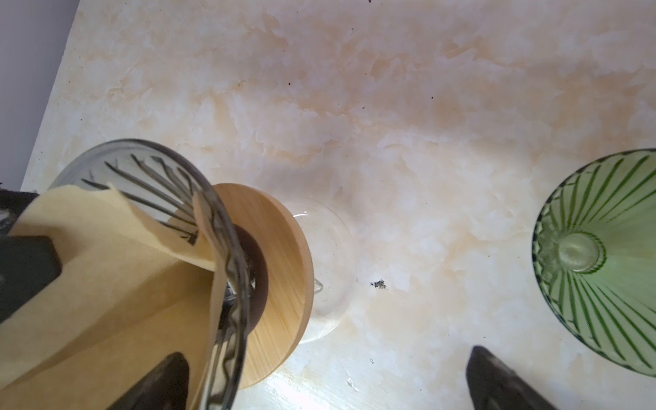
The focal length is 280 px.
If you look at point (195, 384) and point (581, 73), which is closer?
point (195, 384)

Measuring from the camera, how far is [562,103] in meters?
0.21

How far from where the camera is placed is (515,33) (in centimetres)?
22.8

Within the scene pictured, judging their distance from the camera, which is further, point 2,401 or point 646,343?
point 646,343

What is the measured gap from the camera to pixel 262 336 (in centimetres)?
14.0

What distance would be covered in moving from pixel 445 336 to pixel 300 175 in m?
0.18

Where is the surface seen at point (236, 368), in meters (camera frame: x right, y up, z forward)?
(-0.026, -0.044, 0.081)

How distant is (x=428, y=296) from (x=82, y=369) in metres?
0.21

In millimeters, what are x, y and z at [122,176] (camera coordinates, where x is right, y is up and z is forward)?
(-81, 10, 110)

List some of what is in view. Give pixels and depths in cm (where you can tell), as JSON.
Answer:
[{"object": "wooden collar", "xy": [284, 269], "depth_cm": 14.0}, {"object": "clear glass dripper", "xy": [152, 177]}, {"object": "green dripper", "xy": [643, 269], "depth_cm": 18.6}]

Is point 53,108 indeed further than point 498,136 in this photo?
Yes

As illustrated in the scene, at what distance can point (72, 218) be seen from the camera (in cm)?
10.7

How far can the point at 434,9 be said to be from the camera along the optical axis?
25.1cm

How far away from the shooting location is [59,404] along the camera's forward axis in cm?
10.6

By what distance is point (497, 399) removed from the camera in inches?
3.15

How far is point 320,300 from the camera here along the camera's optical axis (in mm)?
258

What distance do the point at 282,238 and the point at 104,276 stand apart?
0.08 m

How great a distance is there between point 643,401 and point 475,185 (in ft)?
0.54
